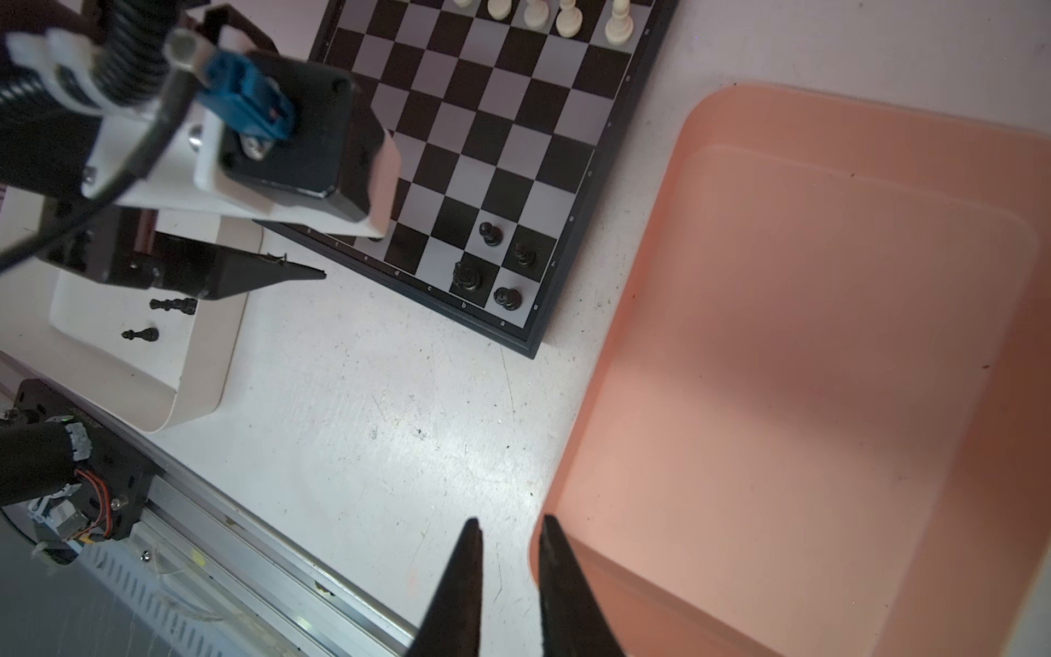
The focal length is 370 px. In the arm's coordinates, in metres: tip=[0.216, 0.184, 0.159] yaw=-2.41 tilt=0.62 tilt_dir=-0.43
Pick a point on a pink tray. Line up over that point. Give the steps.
Pink tray: pixel (797, 341)
Spot straight below the gripper: (567, 433)
Gap right in the picture ~ 0.127 m
Gap up in the picture ~ 0.052 m
Picture right, in the arm's axes = (cos(yaw), sin(yaw)) = (cos(-2.41), sin(-2.41)) = (-0.744, -0.668)
Picture up, in the arm's axes = (-sin(yaw), cos(yaw)) = (0.668, -0.744)
Move = gap right * picture right + gap up * picture up = 0.127 * (-0.744, -0.668) + 0.052 * (0.668, -0.744) = (-0.060, -0.124) m
Goal = tip + move = (0.216, 0.184) + (-0.060, -0.124) = (0.156, 0.060) m
Length of the move = sqrt((-0.060)**2 + (-0.124)**2) = 0.138 m
Lined up to begin with (within 0.02 m)? 0.138 >= 0.02, so no
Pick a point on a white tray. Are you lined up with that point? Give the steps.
White tray: pixel (193, 386)
Spot straight below the gripper: (567, 433)
Gap right in the picture ~ -0.288 m
Gap up in the picture ~ 0.028 m
Picture right, in the arm's axes = (cos(yaw), sin(yaw)) = (cos(-2.41), sin(-2.41)) = (-0.744, -0.668)
Picture up, in the arm's axes = (-sin(yaw), cos(yaw)) = (0.668, -0.744)
Move = gap right * picture right + gap up * picture up = -0.288 * (-0.744, -0.668) + 0.028 * (0.668, -0.744) = (0.233, 0.172) m
Goal = tip + move = (0.216, 0.184) + (0.233, 0.172) = (0.449, 0.356) m
Length of the move = sqrt(0.233**2 + 0.172**2) = 0.290 m
Lined up (within 0.02 m)? 0.290 >= 0.02, so no
